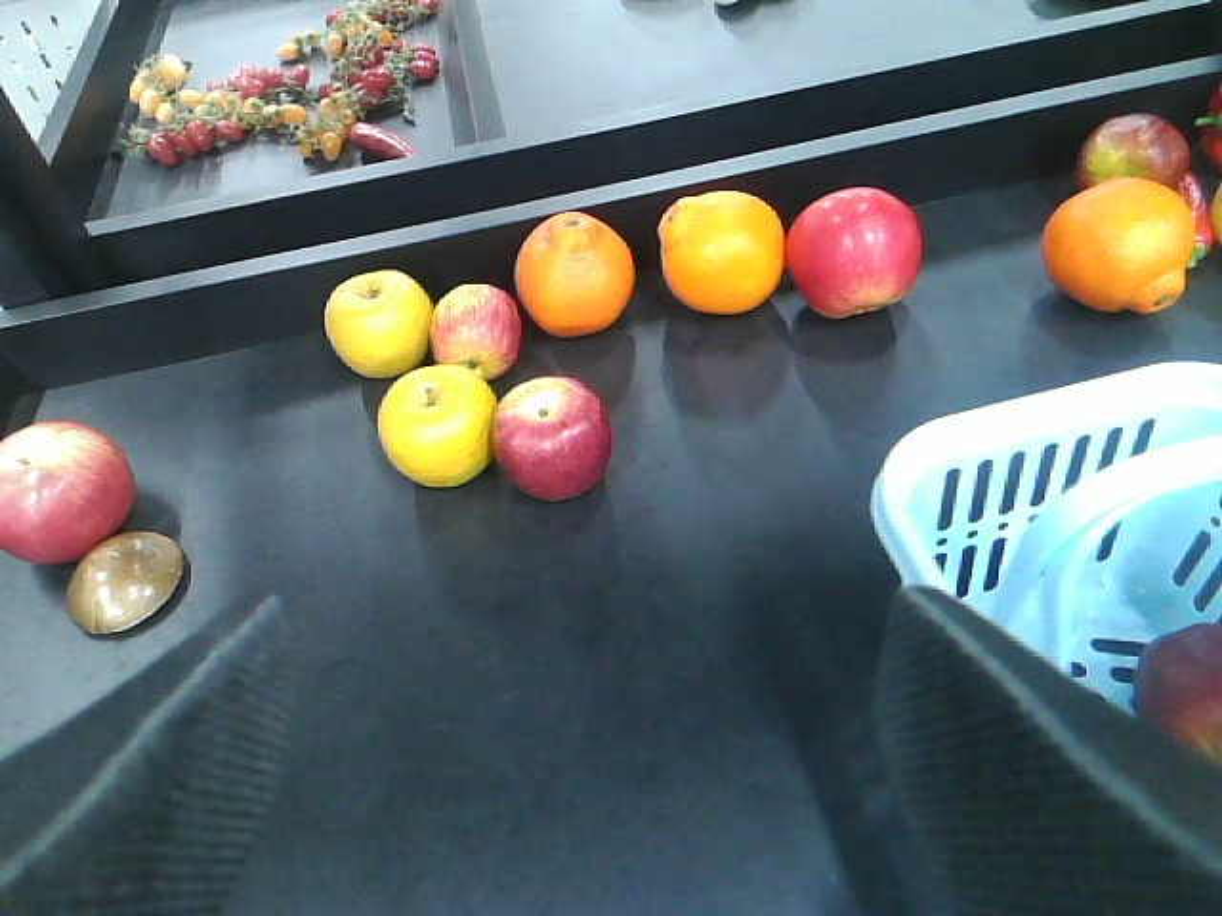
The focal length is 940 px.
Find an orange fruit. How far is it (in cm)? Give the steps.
Position in the image: (1117, 243)
Edges: (1118, 178), (1118, 310)
Span in pixels = 310 - 178 = 132 px
Physical span ≈ 8.8 cm
Depth = focal length * physical span / span in pixels = 940 * 8.8 / 132 = 62.7 cm
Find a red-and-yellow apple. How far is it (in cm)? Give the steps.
Position in the image: (478, 319)
Edges: (435, 313), (520, 342)
Span in pixels = sqrt((520 - 435)^2 + (342 - 313)^2) = 90 px
Physical span ≈ 6.5 cm
Depth = focal length * physical span / span in pixels = 940 * 6.5 / 90 = 67.9 cm
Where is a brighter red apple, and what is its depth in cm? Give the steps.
Position in the image: (554, 437)
Edges: (552, 376), (552, 500)
Span in pixels = 500 - 376 = 124 px
Physical span ≈ 8.0 cm
Depth = focal length * physical span / span in pixels = 940 * 8.0 / 124 = 60.6 cm
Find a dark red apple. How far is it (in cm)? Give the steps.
Position in the image: (854, 247)
Edges: (789, 267), (921, 234)
Span in pixels = sqrt((921 - 789)^2 + (267 - 234)^2) = 136 px
Physical span ≈ 9.2 cm
Depth = focal length * physical span / span in pixels = 940 * 9.2 / 136 = 63.6 cm
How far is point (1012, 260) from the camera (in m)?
0.732
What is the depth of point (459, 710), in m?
0.528
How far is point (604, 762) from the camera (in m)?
0.497
